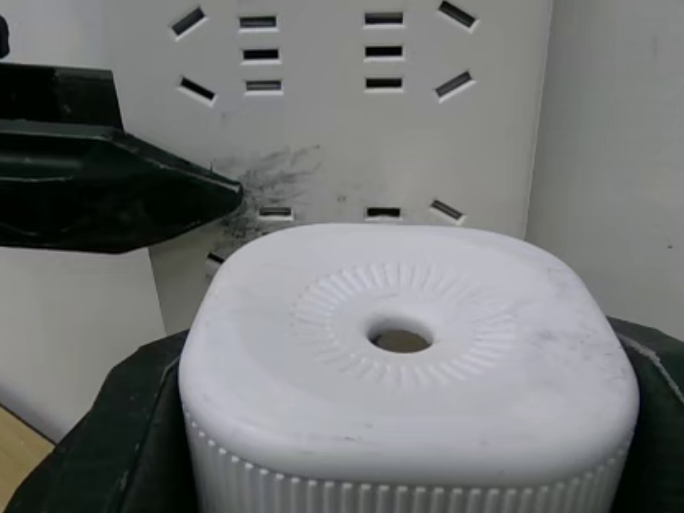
Tell me the distance from the viewpoint to the surface at column 449, row 91. 0.138 meters
What depth does the camera see the surface at column 323, row 370 at? 0.074 meters
Checking: how far is the surface at column 418, row 402 from my camera right now? 0.069 meters
Range to the surface at column 454, row 255? 0.101 meters
